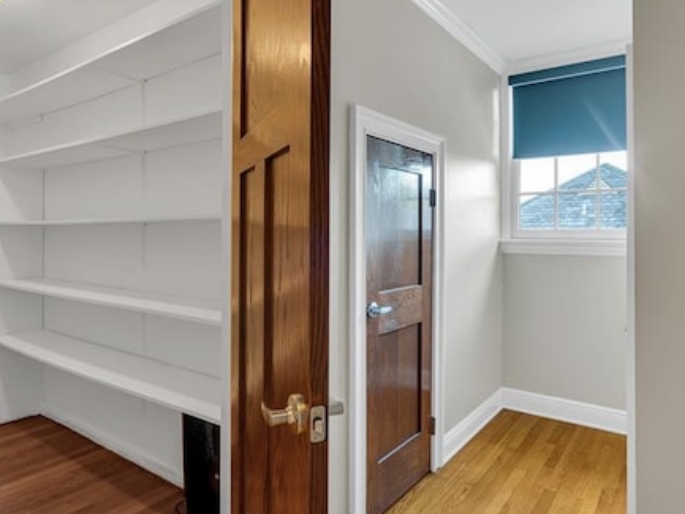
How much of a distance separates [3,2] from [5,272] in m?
1.76

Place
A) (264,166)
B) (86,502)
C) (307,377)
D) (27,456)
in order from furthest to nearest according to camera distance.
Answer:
(27,456), (86,502), (264,166), (307,377)

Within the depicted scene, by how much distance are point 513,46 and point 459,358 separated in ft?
6.87

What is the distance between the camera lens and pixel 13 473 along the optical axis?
2.57 metres

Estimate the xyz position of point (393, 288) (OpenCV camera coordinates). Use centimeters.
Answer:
(26, 16, 221)

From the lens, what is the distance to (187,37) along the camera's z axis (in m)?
1.87

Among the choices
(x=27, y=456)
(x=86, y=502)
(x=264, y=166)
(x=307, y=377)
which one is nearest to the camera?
(x=307, y=377)

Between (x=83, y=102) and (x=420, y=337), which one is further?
(x=83, y=102)

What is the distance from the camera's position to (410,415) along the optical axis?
7.69 ft

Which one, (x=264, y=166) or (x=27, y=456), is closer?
(x=264, y=166)

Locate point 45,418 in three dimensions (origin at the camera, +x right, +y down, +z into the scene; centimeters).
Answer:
(-212, 115, 333)

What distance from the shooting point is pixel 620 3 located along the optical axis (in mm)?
2313

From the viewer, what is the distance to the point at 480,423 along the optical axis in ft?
9.85

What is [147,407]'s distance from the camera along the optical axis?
2560 millimetres

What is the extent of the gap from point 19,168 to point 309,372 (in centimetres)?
342

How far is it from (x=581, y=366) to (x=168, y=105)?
9.99 feet

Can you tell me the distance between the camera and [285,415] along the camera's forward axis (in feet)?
2.79

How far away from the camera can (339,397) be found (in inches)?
73.0

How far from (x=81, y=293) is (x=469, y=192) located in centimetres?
238

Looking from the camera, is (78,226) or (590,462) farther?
(78,226)

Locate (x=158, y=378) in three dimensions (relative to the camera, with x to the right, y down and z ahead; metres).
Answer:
(-0.89, 0.59, 2.25)

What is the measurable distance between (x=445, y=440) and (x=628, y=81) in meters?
2.15

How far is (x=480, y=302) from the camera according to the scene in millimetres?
3006
